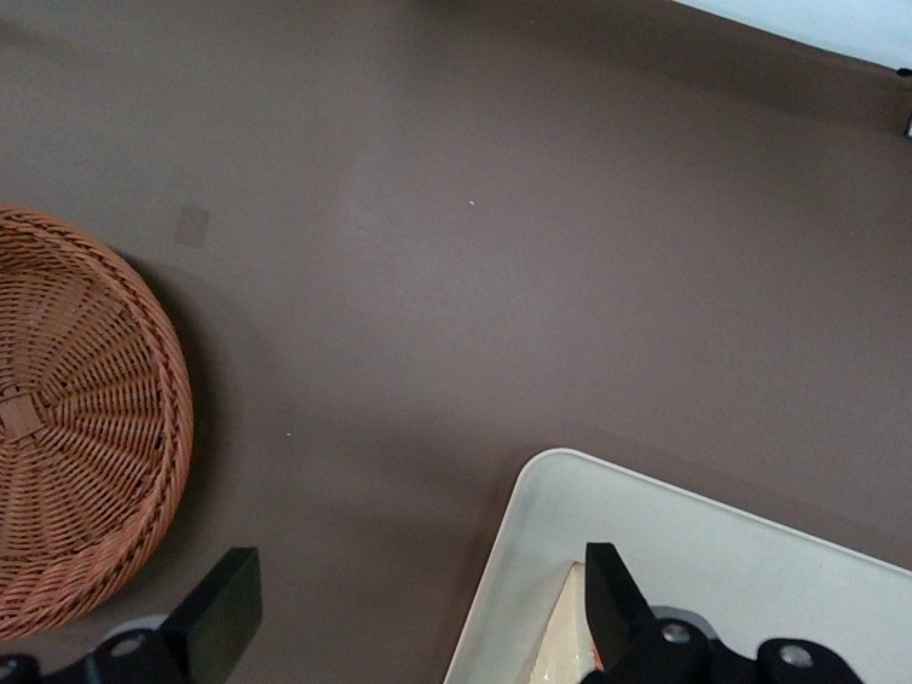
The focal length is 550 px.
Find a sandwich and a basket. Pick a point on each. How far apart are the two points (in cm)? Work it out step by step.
Sandwich: at (567, 627), depth ~ 40.0 cm
Basket: at (70, 429), depth ~ 40.9 cm
Offset in the image plane ~ 39.6 cm
Depth offset = 40.9 - 40.0 = 0.9 cm
Total distance = sqrt(offset in the image plane**2 + depth offset**2) = sqrt(39.6**2 + 0.9**2) = 39.6 cm
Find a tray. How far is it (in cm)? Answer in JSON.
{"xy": [684, 556], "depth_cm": 40.1}
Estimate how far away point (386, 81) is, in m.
0.42
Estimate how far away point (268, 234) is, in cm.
42.1
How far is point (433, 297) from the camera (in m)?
0.41
